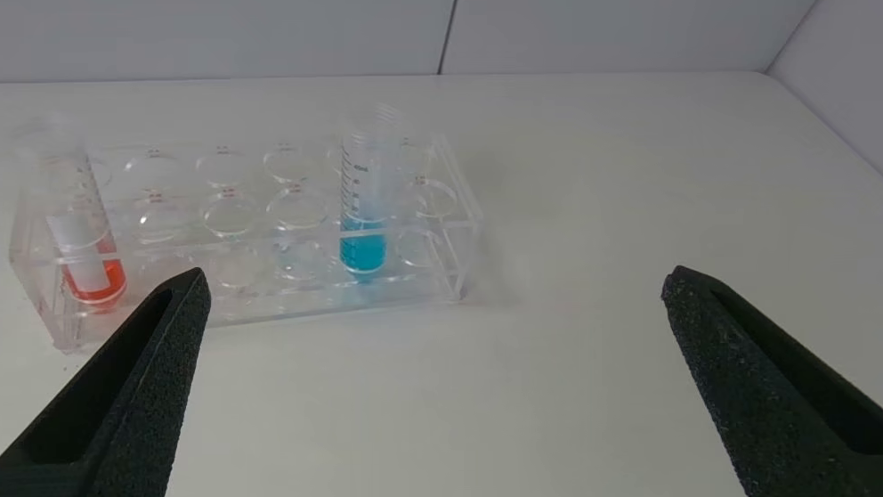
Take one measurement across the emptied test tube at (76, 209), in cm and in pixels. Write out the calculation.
True size ≈ 2.7 cm
Endpoints: (45, 220), (102, 202)
Size in pixels = √((102 − 45)² + (220 − 202)²) = 60 px
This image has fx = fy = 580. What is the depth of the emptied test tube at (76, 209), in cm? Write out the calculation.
Depth = focal length × true size / size in pixels = 580 × 2.7 / 60 = 26.1 cm
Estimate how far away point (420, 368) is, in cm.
35.5
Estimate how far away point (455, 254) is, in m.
0.410
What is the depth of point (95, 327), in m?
0.322
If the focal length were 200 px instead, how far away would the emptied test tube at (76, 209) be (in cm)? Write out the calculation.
Depth = focal length × true size / size in pixels = 200 × 2.7 / 60 = 9.0 cm
